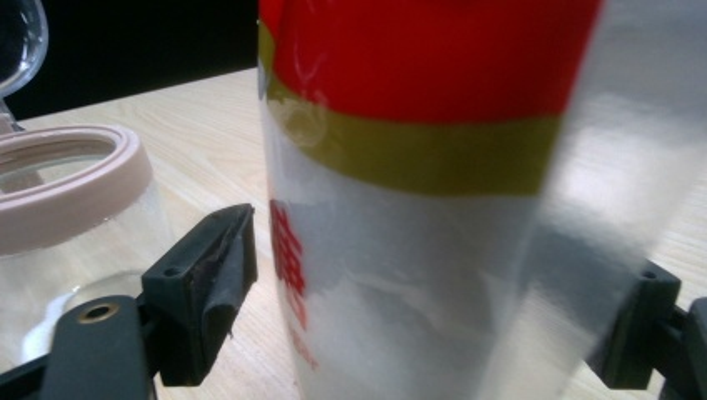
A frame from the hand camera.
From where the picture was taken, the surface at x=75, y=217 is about 4.8 inches away.
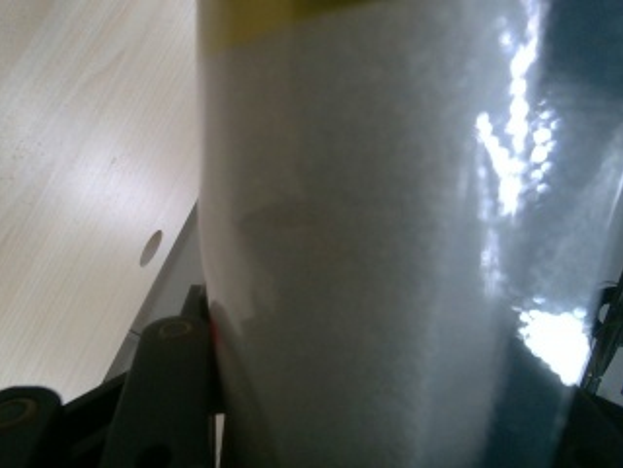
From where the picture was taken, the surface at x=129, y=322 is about 22.5 inches away.
